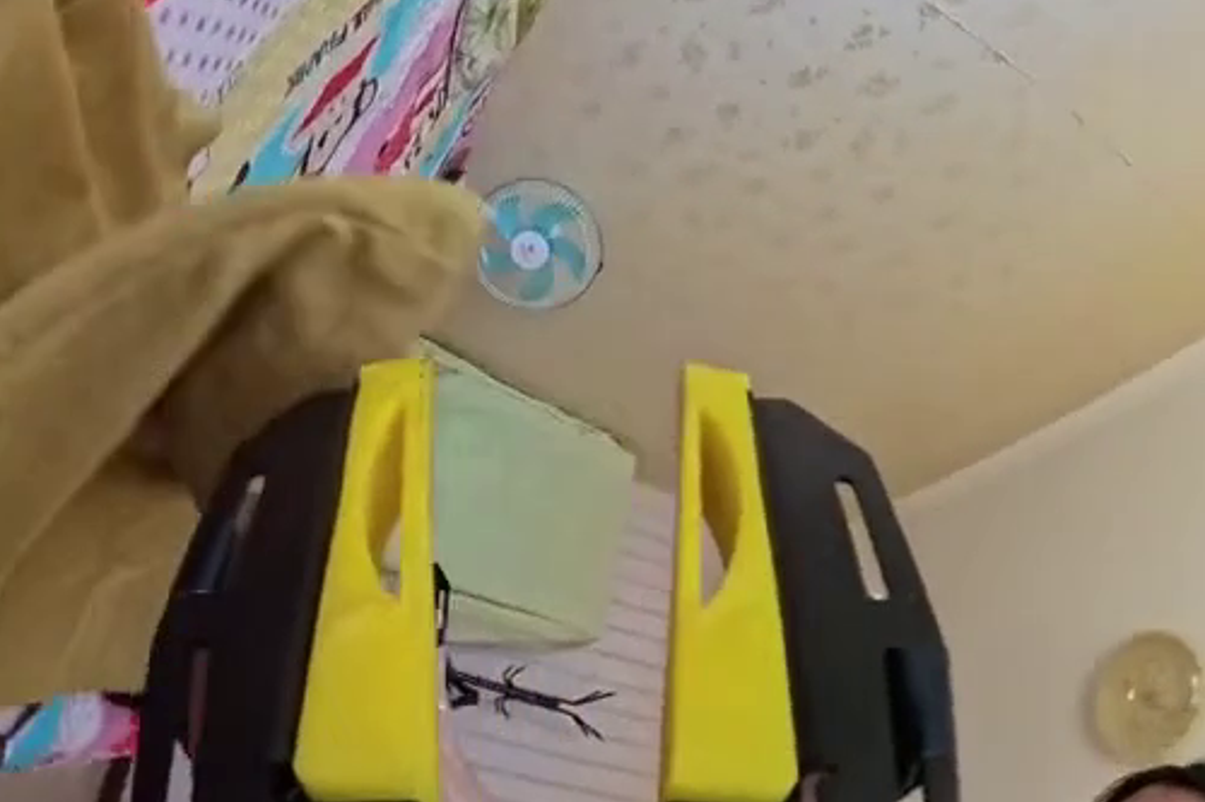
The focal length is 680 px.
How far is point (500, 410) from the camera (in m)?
2.86
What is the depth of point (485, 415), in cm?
281.4
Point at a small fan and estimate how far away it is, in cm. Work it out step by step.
Pixel: (536, 246)
Edge pixels: (541, 179), (541, 311)
Size in pixels = 311 - 179 = 132 px
Real size ~ 36.5 cm
Distance = focal length * real size / size in pixels = 680 * 36.5 / 132 = 188.0 cm
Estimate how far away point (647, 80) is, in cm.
163.0
